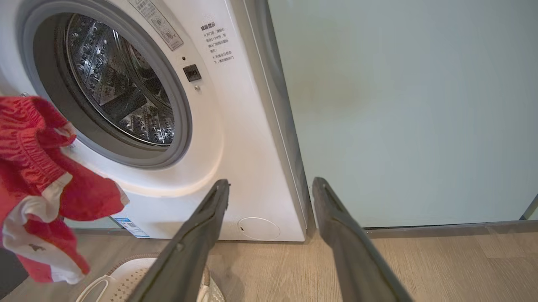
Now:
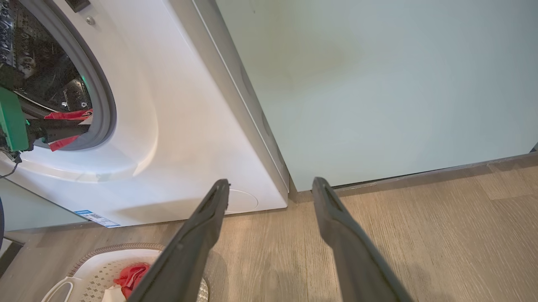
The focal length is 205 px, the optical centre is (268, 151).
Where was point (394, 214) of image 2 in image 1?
[400, 260]
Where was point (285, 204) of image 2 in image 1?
[303, 238]
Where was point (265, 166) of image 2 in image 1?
[293, 202]
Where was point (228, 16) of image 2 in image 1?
[292, 100]
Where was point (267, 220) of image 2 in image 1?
[284, 251]
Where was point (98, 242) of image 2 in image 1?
[123, 249]
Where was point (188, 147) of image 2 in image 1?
[236, 179]
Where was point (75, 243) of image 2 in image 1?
[101, 248]
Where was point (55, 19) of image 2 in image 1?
[174, 83]
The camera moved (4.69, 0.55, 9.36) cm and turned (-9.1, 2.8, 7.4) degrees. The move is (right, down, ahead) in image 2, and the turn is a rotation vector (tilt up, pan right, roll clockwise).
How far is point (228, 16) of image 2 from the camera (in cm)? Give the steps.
Same point in image 1: (292, 100)
Lens distortion: small
Corrected for the turn = (292, 100) rotated by (9.1, -2.8, -7.4) degrees = (274, 62)
Parallax in x = 274 − 228 = 46 px
Pixels from centre = 274 − 268 = 6 px
Depth = (focal length × move right − pixels from centre × move ahead) ÷ parallax = (205 × 4.69 − 6 × 9.36) ÷ 46 = (961.45 − 56.16) ÷ 46 = 905.29 ÷ 46 = 19.7 cm
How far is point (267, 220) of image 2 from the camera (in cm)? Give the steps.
Same point in image 1: (284, 251)
Lens distortion: small
Corrected for the turn = (284, 251) rotated by (9.1, -2.8, -7.4) degrees = (283, 211)
Parallax in x = 283 − 267 = 16 px
Pixels from centre = 283 − 268 = 15 px
Depth = (focal length × move right − pixels from centre × move ahead) ÷ parallax = (205 × 4.69 − 15 × 9.36) ÷ 16 = (961.45 − 140.4) ÷ 16 = 821.05 ÷ 16 = 51.3 cm
